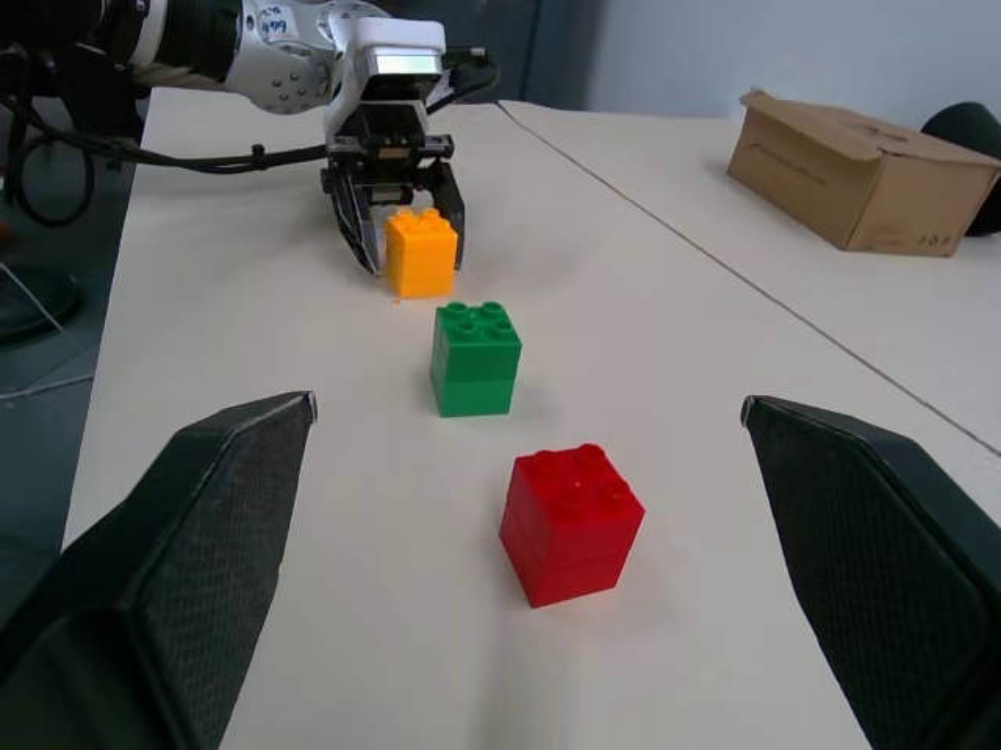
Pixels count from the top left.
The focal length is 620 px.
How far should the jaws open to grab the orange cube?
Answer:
3.7 centimeters
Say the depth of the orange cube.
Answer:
32.1 centimeters
